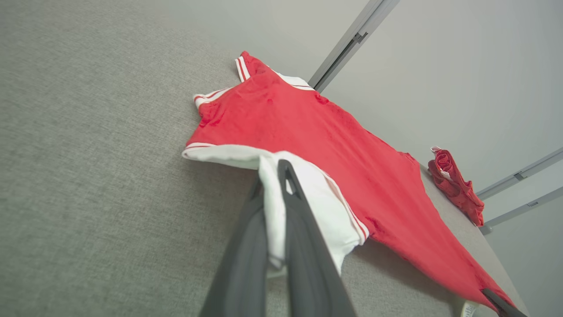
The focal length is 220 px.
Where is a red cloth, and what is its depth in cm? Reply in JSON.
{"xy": [456, 187], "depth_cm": 48.8}
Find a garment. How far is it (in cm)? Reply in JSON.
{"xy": [270, 115], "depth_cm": 26.7}
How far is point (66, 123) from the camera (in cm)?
14.8
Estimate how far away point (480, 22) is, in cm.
60.0
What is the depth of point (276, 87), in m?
0.33
